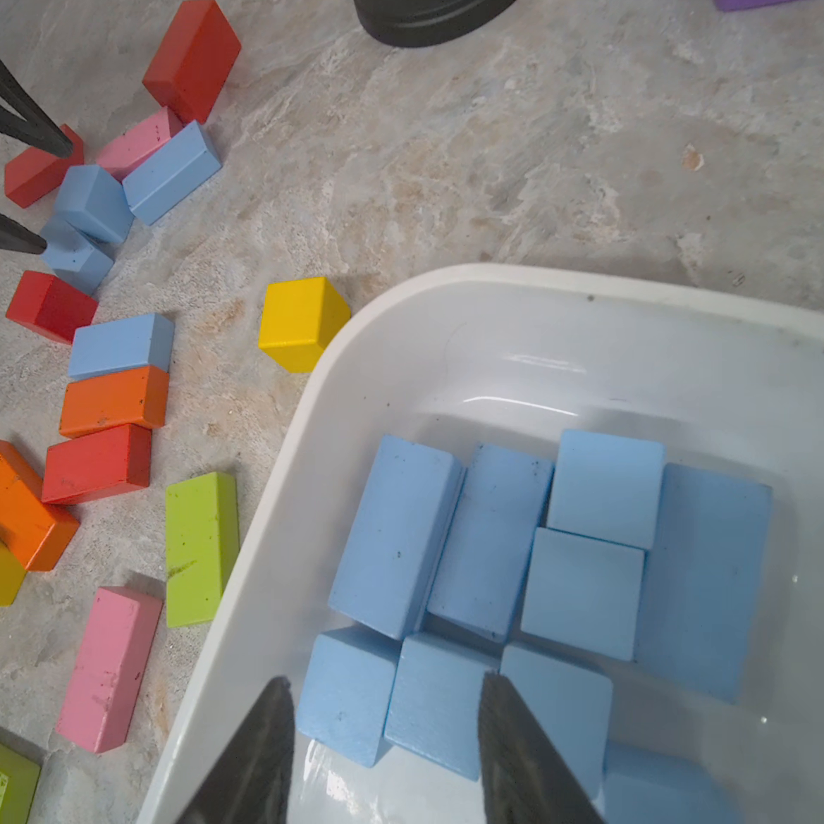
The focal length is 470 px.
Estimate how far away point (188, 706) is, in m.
0.14
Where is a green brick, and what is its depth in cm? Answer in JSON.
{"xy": [201, 502], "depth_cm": 22.1}
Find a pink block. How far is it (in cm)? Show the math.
Location: (93, 720)
Endpoints: (77, 661), (141, 679)
Apparent size = √((141 − 77)² + (679 − 661)²) = 66 px
Actual size ≈ 3.1 cm
Distance from the camera = focal length × actual size ÷ apparent size = 470 × 3.1 ÷ 66 = 22.1 cm
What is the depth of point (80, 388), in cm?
26.9
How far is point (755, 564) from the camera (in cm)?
14.1
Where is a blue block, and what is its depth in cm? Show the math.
Location: (408, 502)
Endpoints: (351, 525), (440, 551)
Apparent size = √((440 − 351)² + (551 − 525)²) = 93 px
Actual size ≈ 3.2 cm
Distance from the camera = focal length × actual size ÷ apparent size = 470 × 3.2 ÷ 93 = 16.2 cm
